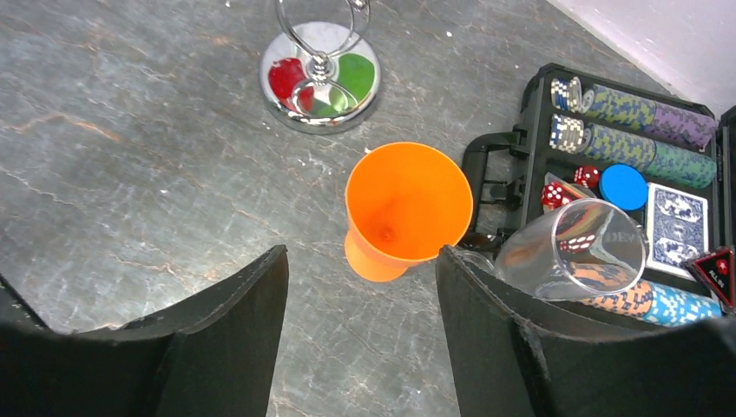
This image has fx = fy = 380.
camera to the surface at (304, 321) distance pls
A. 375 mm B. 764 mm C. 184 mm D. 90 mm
A
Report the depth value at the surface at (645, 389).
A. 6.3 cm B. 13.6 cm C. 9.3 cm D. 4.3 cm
D
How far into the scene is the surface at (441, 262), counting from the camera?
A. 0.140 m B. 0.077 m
A
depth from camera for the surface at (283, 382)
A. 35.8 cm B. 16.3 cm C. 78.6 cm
A
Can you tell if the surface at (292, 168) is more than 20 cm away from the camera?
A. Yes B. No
A
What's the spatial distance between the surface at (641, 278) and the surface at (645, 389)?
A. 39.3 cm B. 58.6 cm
A
